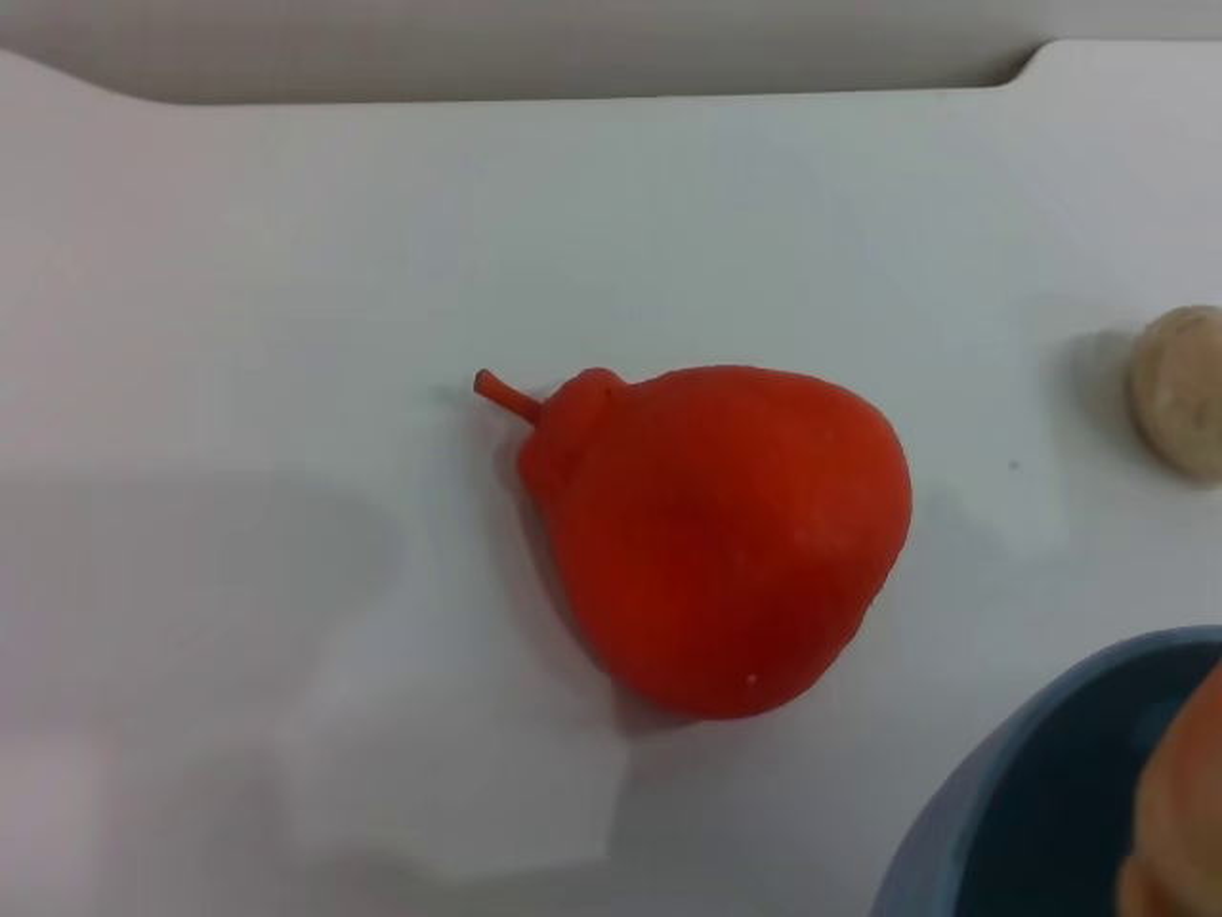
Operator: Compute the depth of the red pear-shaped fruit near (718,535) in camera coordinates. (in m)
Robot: That's 0.235 metres.
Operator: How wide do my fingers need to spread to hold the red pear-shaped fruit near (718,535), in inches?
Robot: 3.1 inches wide.
